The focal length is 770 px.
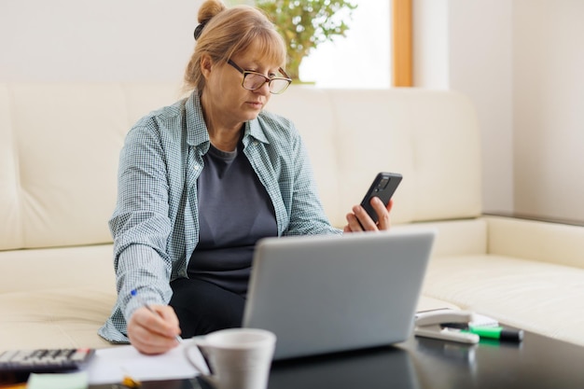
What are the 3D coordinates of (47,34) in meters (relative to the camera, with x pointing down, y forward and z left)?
(-0.54, 2.61, 0.83)

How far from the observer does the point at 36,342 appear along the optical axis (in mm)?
1634

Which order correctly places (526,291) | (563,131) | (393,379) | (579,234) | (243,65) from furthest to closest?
(563,131)
(579,234)
(526,291)
(243,65)
(393,379)

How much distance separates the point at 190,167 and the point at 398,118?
124 centimetres

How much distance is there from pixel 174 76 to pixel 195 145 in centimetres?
117

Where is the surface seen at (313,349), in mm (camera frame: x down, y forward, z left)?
(222, 1111, -31)

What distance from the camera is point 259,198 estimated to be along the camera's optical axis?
5.89 feet

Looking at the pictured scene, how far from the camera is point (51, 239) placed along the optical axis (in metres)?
2.17

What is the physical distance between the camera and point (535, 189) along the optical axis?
10.9 feet

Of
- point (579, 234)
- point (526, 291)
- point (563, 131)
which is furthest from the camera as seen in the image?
point (563, 131)

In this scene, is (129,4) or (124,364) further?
(129,4)

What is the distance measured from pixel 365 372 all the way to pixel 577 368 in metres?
0.31

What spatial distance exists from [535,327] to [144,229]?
953mm

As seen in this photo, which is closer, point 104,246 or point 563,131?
point 104,246

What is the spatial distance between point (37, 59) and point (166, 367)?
1802mm

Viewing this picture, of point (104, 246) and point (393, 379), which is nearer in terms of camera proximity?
point (393, 379)

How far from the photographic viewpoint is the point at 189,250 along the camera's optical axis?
5.49 ft

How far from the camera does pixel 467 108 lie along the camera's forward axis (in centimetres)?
294

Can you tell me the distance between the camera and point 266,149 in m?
1.84

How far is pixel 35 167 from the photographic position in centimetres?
217

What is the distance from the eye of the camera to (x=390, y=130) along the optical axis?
2.72m

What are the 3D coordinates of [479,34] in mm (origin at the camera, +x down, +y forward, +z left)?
(-689, 3348, -808)

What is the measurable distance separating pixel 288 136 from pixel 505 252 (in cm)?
124
